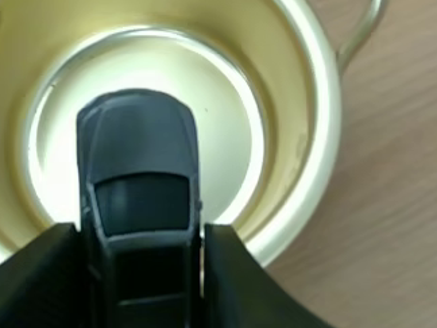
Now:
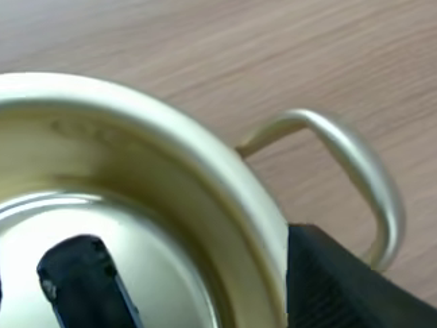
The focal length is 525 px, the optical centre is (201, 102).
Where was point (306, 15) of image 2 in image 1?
out of view
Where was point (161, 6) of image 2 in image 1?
out of view
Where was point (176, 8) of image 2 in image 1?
out of view
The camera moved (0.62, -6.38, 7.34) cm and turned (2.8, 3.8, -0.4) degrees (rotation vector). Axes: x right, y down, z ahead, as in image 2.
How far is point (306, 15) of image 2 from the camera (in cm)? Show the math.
In image 1: out of view, so can't triangulate
Depth ≈ 26.3 cm
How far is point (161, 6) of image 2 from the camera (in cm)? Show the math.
In image 1: out of view, so can't triangulate
Depth ≈ 25.8 cm
